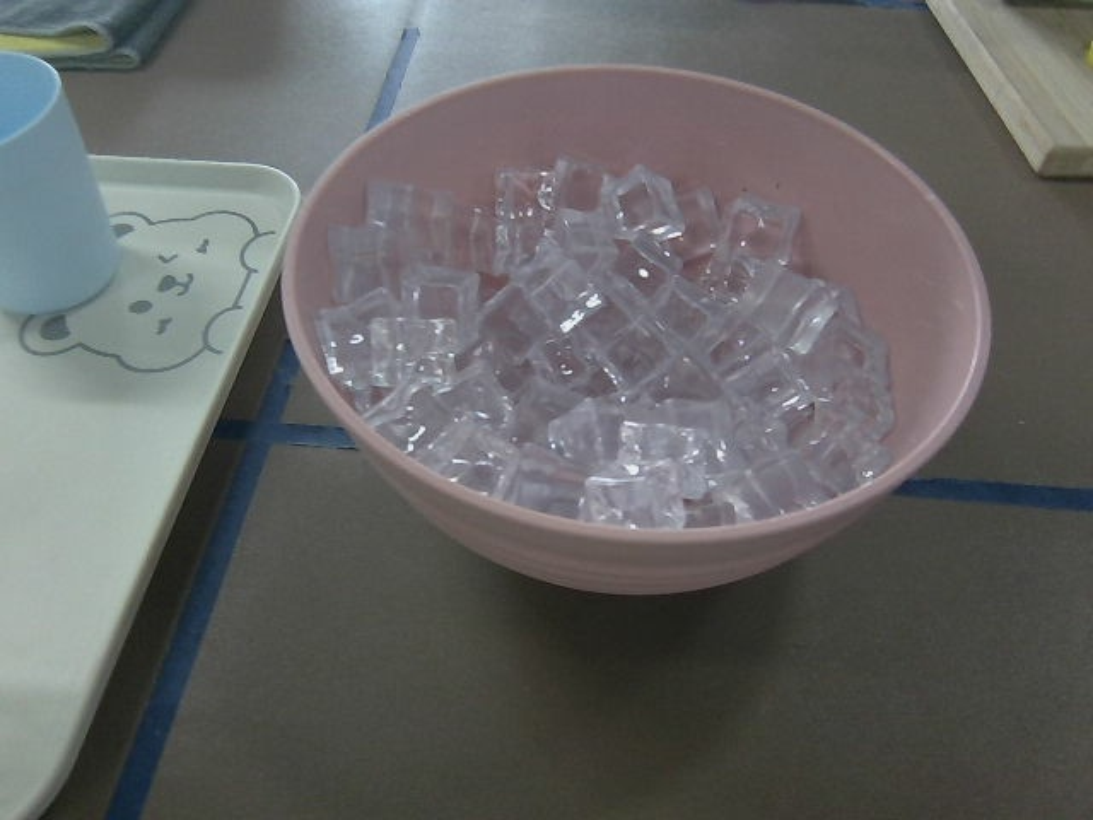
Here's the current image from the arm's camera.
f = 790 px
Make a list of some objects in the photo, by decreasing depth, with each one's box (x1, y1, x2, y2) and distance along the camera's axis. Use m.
- yellow cloth: [0, 29, 108, 58], 0.470 m
- wooden board: [927, 0, 1093, 178], 0.463 m
- light blue cup: [0, 51, 120, 314], 0.328 m
- white tray: [0, 157, 299, 820], 0.314 m
- clear ice cube: [552, 155, 610, 212], 0.306 m
- clear ice cube: [666, 186, 721, 261], 0.305 m
- clear ice cube: [603, 164, 685, 241], 0.299 m
- clear ice cube: [721, 193, 801, 265], 0.297 m
- pink bowl: [282, 67, 991, 593], 0.272 m
- clear ice cube: [401, 263, 480, 345], 0.257 m
- clear ice cube: [328, 224, 401, 304], 0.254 m
- clear ice cube: [369, 316, 459, 386], 0.237 m
- clear ice cube: [316, 289, 400, 391], 0.232 m
- clear ice cube: [364, 381, 451, 458], 0.221 m
- clear ice cube: [617, 420, 707, 499], 0.217 m
- clear ice cube: [420, 417, 519, 497], 0.213 m
- clear ice cube: [504, 442, 587, 519], 0.205 m
- clear ice cube: [579, 461, 687, 530], 0.203 m

